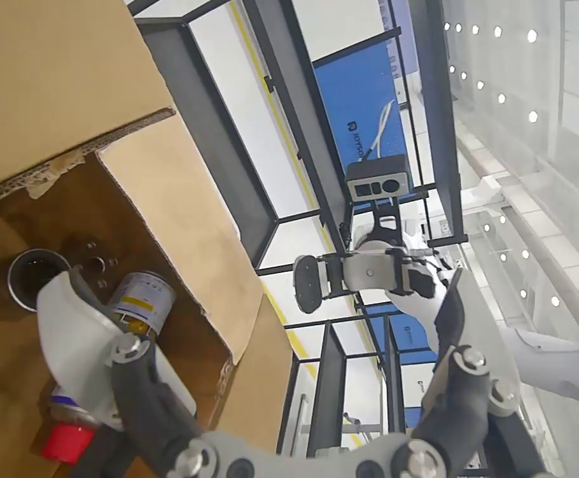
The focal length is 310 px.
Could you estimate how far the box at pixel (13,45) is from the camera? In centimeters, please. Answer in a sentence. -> Relative to the camera, the box at pixel (13,45) sits at a depth of 16.7 cm.
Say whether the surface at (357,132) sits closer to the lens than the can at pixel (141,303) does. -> no
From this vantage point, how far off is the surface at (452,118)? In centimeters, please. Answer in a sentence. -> From the viewpoint of this photo, the surface at (452,118) is 66.3 cm away.
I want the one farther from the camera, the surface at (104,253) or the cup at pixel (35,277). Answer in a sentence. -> Measured from the camera, the farther of the surface at (104,253) and the cup at pixel (35,277) is the surface at (104,253).
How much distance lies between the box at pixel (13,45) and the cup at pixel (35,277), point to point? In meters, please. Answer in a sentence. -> The real-world distance between the box at pixel (13,45) and the cup at pixel (35,277) is approximately 0.166 m.
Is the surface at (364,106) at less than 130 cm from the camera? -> no
